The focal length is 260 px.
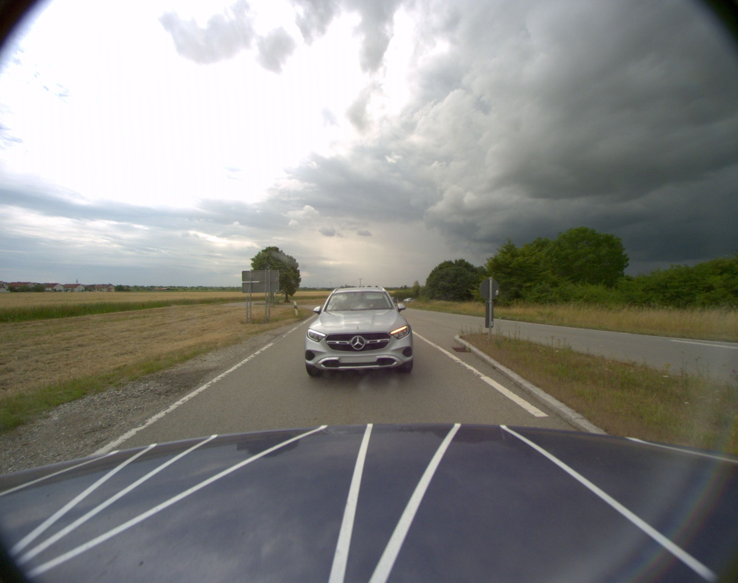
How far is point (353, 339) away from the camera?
4.04m

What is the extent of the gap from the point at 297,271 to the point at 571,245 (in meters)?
37.7

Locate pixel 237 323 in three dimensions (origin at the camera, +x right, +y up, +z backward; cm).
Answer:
(-754, -166, -1467)

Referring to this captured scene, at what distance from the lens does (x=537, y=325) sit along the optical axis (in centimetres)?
1274

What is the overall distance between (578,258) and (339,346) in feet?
93.8

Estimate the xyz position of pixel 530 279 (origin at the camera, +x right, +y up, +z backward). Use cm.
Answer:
(1479, 137, -2396)

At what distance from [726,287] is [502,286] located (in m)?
13.1

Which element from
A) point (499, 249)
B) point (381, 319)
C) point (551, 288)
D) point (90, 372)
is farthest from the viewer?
point (499, 249)

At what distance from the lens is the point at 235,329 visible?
1258cm

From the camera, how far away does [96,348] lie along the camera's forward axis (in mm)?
8781

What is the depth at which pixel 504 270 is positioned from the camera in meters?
23.7

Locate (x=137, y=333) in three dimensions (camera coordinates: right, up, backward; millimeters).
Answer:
(-10210, -1717, -11375)

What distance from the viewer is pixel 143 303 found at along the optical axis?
25.8 m

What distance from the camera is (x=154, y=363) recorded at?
6473 millimetres

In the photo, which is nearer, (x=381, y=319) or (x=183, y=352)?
(x=381, y=319)

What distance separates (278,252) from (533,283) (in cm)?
3245

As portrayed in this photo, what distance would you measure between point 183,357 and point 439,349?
7054 mm

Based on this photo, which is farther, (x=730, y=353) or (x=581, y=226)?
(x=581, y=226)

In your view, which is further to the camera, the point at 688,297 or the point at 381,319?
the point at 688,297

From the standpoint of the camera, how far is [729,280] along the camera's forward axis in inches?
638

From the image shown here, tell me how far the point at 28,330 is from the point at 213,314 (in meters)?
9.00

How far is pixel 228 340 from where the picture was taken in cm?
951

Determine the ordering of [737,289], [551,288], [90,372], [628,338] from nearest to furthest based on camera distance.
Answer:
1. [90,372]
2. [628,338]
3. [737,289]
4. [551,288]
